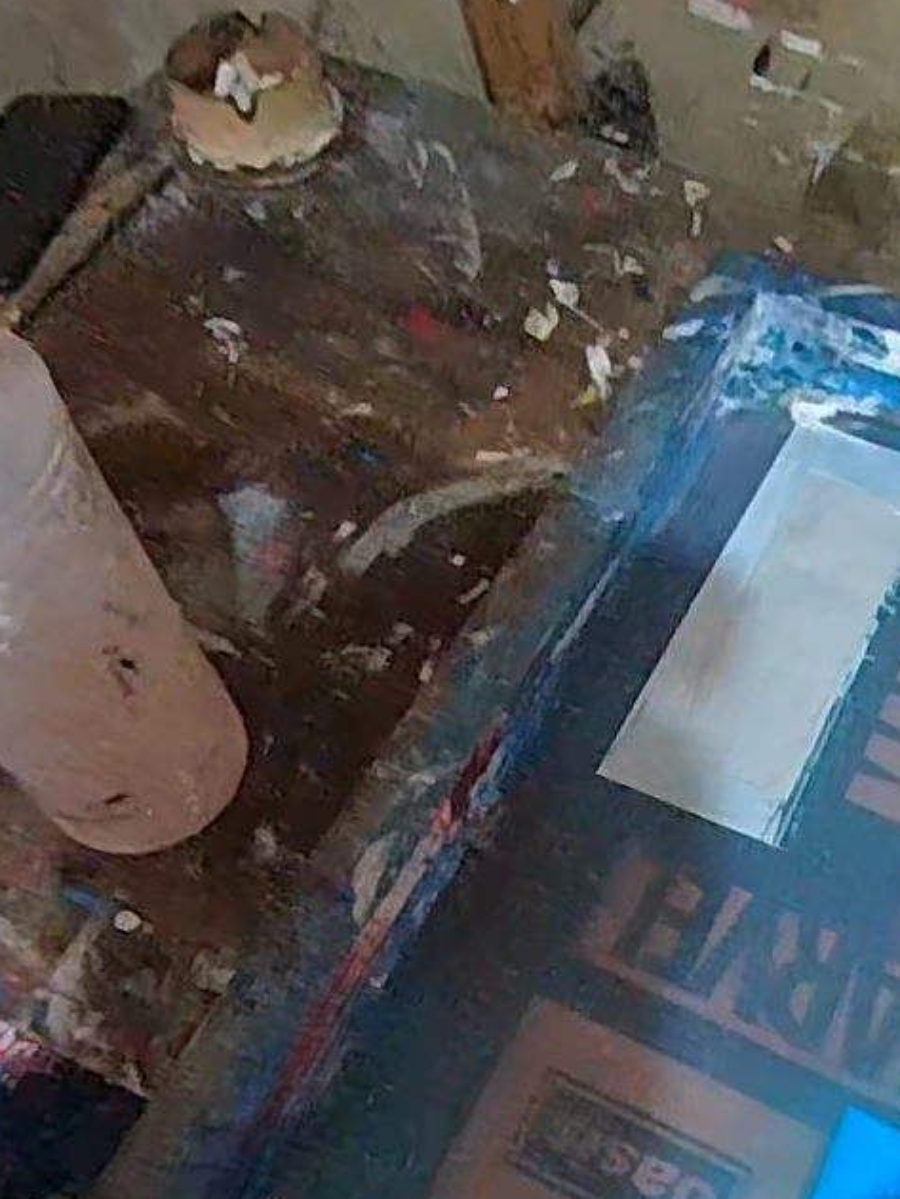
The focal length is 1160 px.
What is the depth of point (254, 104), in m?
0.629
